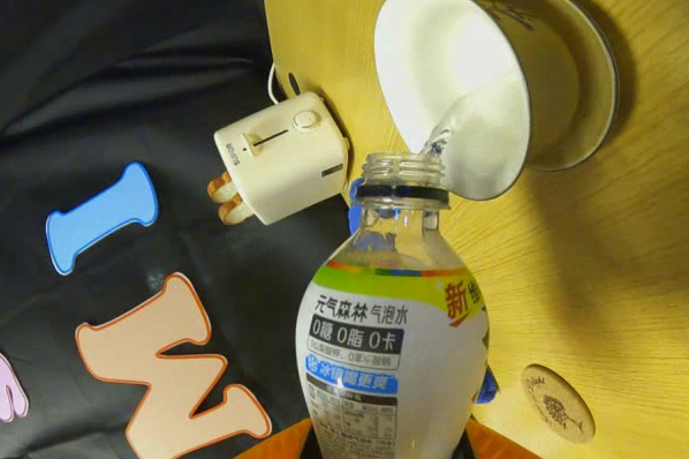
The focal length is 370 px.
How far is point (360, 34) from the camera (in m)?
0.262
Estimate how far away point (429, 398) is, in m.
0.088
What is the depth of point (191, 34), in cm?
59.1
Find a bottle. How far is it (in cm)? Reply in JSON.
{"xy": [394, 318], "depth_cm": 8.5}
